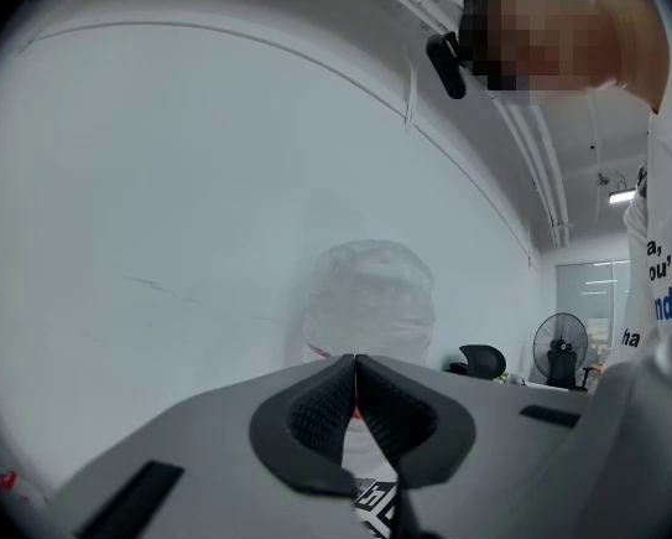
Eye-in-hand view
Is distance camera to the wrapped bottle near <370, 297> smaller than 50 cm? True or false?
true
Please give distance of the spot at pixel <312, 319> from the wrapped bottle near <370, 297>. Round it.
11 cm
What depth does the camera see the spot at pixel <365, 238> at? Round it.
55 cm
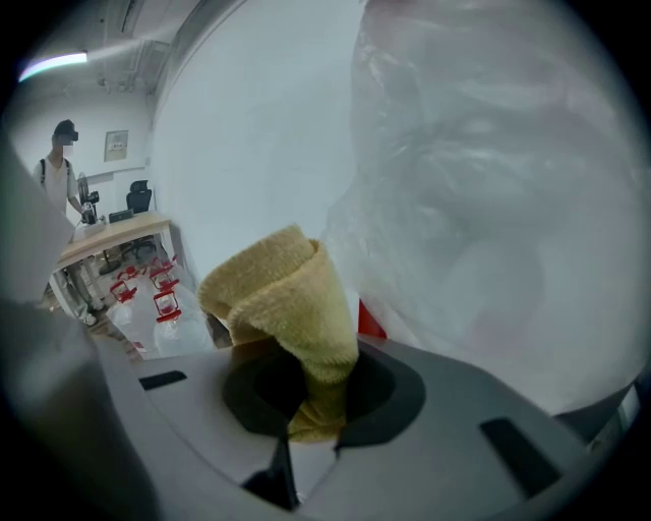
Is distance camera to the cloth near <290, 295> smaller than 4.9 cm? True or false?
false
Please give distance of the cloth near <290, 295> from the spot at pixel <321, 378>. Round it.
5 cm
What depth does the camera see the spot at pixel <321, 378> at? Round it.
7 cm
